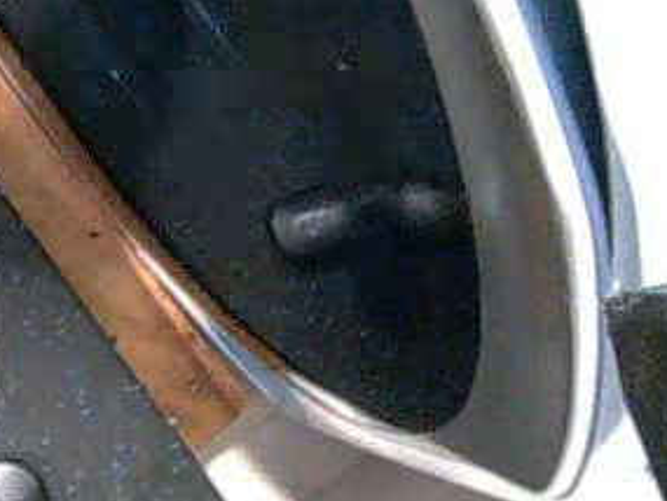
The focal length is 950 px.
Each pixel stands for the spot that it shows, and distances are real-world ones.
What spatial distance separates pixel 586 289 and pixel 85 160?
43.7 cm

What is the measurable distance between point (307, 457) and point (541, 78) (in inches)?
25.69

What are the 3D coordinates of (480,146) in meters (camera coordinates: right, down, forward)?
(0.028, -0.020, 0.195)

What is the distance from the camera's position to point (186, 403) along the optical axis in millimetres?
690

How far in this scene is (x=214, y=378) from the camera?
700 millimetres

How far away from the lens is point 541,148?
0.590ft

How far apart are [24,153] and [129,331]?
0.493 feet

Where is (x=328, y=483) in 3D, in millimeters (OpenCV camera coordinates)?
(-5, 193, 790)

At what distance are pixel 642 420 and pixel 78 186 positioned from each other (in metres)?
0.616

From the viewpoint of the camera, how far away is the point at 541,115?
0.578ft

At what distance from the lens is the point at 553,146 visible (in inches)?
7.02

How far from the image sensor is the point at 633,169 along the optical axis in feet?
0.600

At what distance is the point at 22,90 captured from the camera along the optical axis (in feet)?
1.975

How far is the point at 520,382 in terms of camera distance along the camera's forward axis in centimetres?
24.6

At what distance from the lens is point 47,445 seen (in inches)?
23.86

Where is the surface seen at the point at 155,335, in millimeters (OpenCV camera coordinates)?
(-131, 63, 686)
